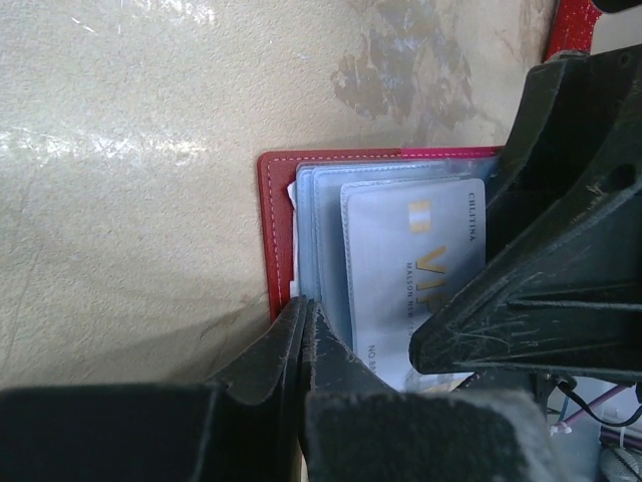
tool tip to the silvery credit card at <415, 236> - 1.9 inches
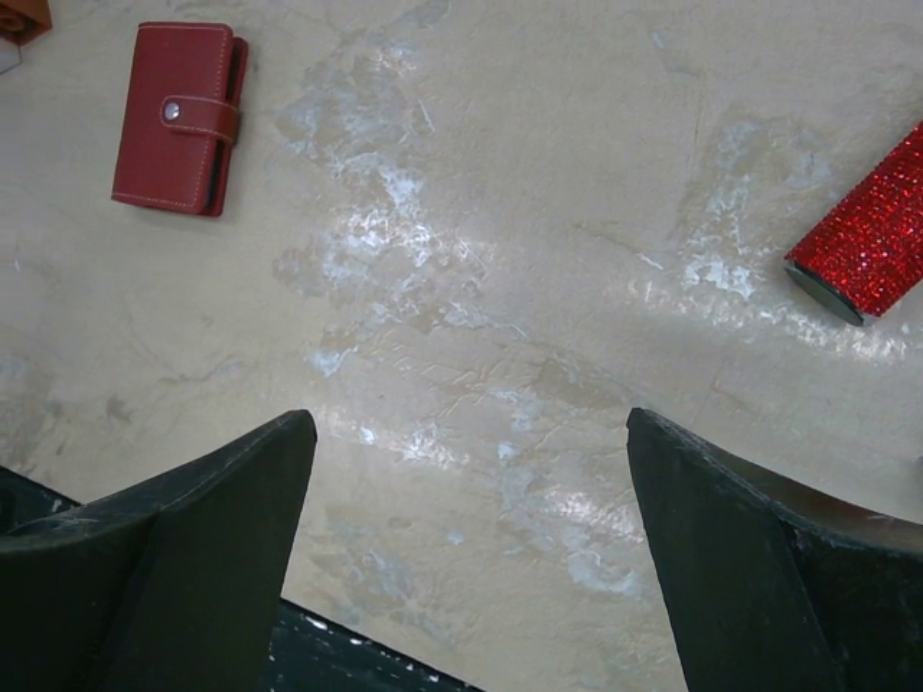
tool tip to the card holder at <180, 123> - 10.6 inches
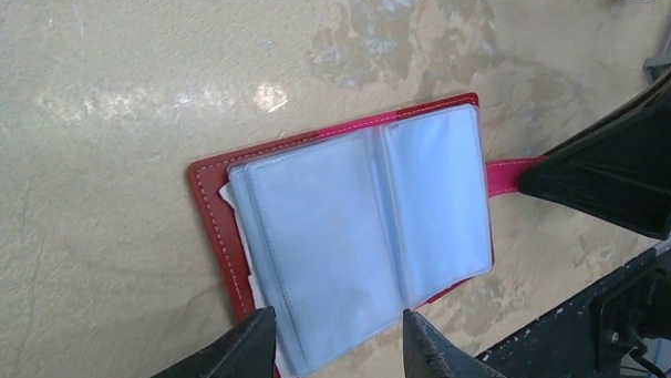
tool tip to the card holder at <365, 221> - 2.5 inches
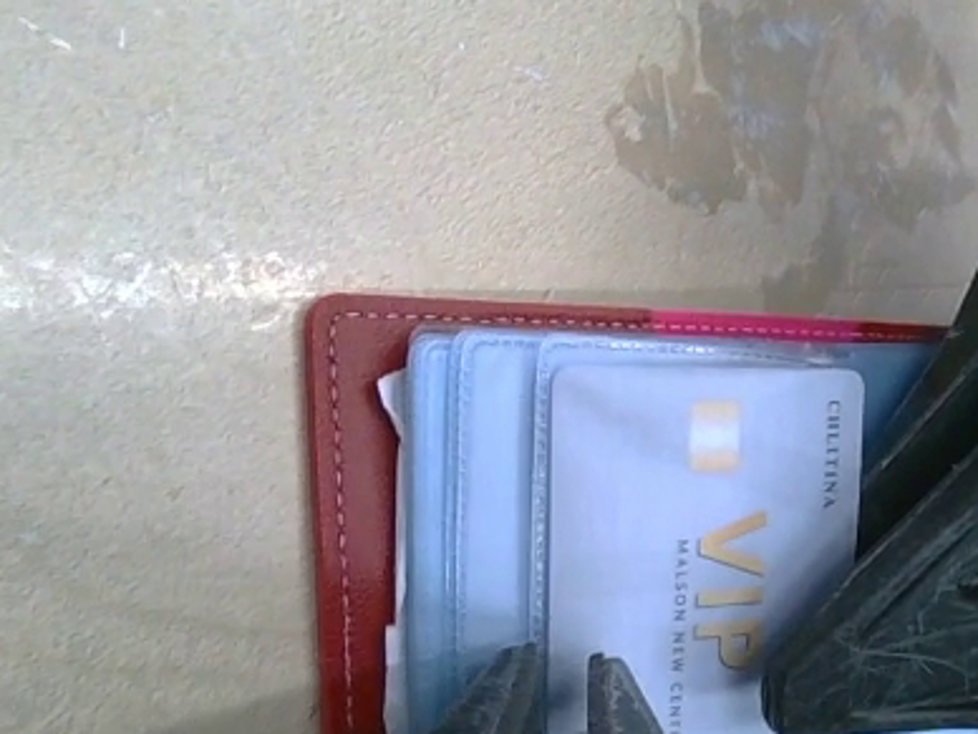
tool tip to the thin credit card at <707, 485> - 1.5 inches
